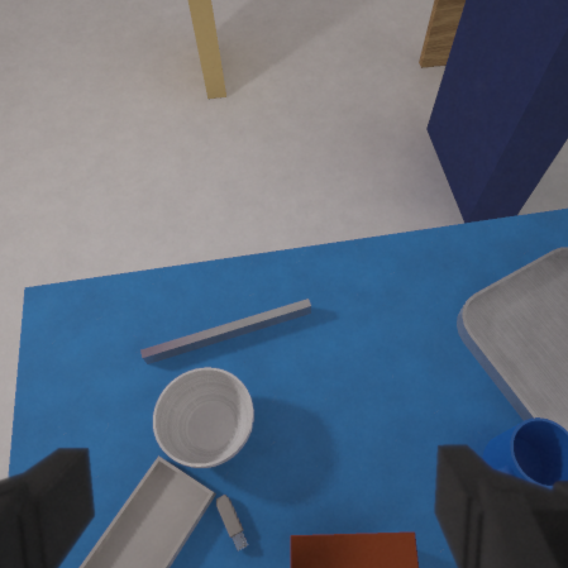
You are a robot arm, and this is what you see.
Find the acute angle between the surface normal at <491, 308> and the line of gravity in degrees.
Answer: 0
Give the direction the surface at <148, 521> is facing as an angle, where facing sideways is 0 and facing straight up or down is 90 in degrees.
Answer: 90
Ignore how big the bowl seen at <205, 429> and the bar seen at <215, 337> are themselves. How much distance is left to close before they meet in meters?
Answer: 0.050
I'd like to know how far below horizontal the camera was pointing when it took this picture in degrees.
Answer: 61
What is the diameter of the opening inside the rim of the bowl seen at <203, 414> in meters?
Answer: 0.099
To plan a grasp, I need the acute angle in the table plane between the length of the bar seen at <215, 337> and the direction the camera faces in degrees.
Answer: 75
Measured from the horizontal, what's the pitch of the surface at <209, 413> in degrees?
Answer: 0
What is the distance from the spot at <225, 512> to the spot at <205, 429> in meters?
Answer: 0.094
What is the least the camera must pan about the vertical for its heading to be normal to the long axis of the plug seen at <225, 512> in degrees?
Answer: 63
